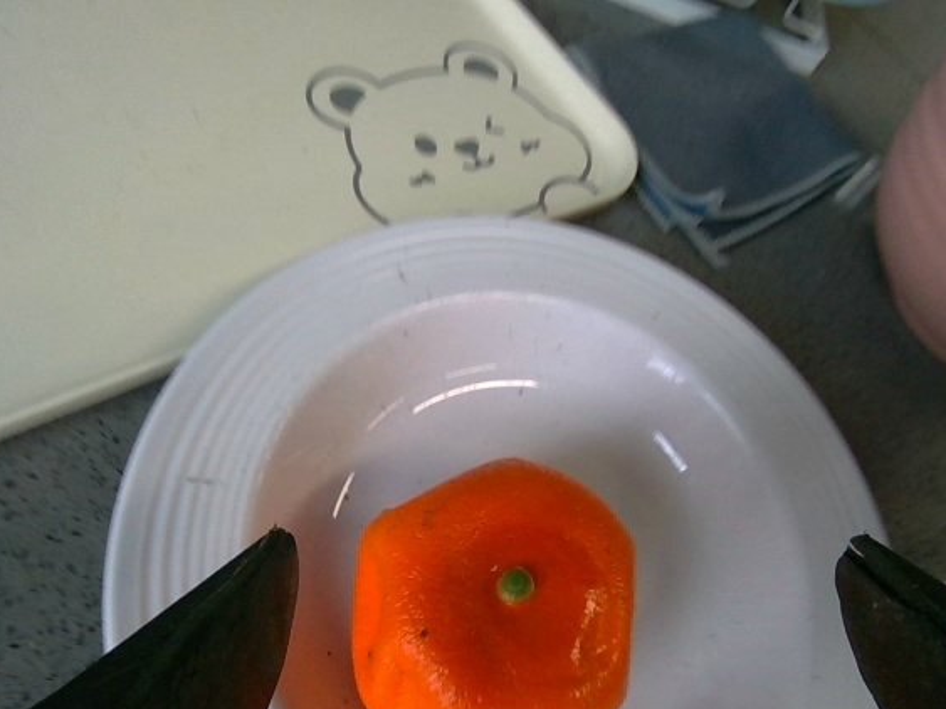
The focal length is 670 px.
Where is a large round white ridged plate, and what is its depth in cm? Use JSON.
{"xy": [185, 488], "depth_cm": 15.8}
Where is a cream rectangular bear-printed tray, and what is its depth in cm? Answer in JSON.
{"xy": [168, 168], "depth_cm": 23.7}
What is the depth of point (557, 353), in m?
0.22
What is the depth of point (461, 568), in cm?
14.2
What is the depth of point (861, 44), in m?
0.43
